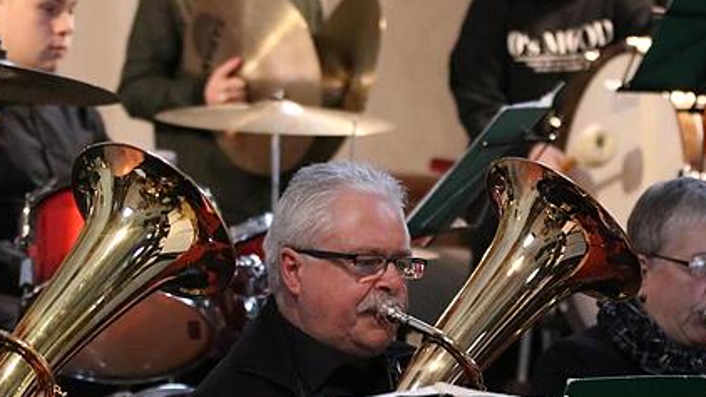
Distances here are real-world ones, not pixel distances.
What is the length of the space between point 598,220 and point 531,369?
647 cm

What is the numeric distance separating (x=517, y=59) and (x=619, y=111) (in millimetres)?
414

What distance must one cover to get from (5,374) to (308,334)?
48.5 inches

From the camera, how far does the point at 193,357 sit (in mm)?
11225

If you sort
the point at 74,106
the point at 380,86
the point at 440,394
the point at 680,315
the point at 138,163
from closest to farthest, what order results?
the point at 440,394 < the point at 138,163 < the point at 680,315 < the point at 74,106 < the point at 380,86

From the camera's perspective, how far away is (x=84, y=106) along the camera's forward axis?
458 inches

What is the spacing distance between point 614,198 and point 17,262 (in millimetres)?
3741

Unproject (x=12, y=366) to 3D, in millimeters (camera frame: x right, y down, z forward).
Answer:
(-560, 275, 7054)

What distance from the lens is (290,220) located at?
27.4ft

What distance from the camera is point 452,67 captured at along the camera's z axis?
574 inches

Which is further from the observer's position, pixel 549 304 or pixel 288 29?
pixel 288 29

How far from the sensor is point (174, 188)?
7.77 meters

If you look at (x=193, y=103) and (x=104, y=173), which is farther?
(x=193, y=103)

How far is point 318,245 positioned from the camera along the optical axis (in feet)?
27.0

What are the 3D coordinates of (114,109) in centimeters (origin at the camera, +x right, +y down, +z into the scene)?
(-99, -37, 1783)

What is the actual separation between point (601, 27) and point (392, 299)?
253 inches

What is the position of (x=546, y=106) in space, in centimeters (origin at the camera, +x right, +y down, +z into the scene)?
(47, -23, 1053)

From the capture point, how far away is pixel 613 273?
8.61 metres

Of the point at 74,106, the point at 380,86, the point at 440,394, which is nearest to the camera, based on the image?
the point at 440,394

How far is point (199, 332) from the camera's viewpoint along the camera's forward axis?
11156 mm

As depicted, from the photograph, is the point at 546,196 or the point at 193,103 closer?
the point at 546,196

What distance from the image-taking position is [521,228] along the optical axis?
8.52 meters

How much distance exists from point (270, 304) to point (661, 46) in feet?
14.2
